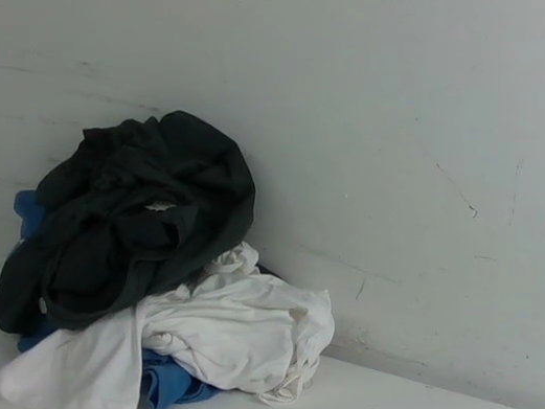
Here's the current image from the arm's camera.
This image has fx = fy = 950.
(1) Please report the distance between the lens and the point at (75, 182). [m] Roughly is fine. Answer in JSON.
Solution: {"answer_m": 1.00}
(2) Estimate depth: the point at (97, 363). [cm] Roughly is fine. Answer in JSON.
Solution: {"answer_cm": 86}
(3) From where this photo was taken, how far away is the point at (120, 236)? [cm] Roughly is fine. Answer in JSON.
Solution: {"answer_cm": 89}
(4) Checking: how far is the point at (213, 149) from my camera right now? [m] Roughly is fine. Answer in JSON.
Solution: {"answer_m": 0.95}
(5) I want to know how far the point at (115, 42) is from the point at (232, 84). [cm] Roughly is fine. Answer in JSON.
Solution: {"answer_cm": 14}
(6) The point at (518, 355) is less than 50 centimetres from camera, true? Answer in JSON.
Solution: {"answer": false}
